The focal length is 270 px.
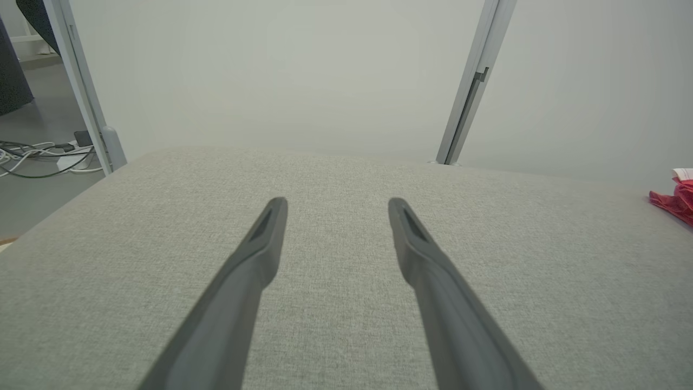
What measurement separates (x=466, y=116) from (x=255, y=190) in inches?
24.26

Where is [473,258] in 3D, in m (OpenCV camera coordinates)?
(0.129, 0.075, 0.266)

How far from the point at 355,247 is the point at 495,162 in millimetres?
687

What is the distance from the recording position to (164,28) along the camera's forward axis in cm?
63.8

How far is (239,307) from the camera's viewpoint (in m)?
0.065

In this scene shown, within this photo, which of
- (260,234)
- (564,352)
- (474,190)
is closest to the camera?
(260,234)

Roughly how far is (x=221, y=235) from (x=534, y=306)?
0.298 m

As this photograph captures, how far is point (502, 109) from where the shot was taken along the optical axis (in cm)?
70.1

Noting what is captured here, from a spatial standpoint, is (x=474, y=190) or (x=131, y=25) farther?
(x=131, y=25)

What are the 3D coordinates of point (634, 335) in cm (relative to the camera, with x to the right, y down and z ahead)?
(24.7, 13.0, 20.9)

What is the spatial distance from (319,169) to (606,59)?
0.765 meters

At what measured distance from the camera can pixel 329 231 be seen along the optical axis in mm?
283

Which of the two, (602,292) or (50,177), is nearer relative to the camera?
(602,292)

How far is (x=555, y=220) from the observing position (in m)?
0.338

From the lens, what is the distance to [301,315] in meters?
0.201

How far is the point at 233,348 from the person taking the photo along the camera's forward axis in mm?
61

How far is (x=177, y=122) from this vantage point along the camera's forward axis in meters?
0.767

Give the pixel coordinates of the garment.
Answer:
(677,199)
